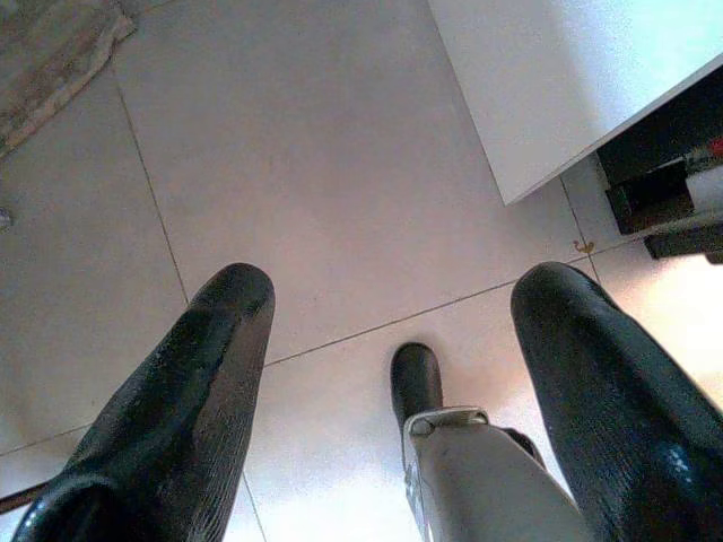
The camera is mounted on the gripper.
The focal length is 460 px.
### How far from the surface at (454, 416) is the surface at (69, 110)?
Best guess: 0.680 m.

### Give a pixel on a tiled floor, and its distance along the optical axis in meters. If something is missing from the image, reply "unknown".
(284, 169), 0.638 m

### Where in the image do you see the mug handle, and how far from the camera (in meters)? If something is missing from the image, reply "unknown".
unknown

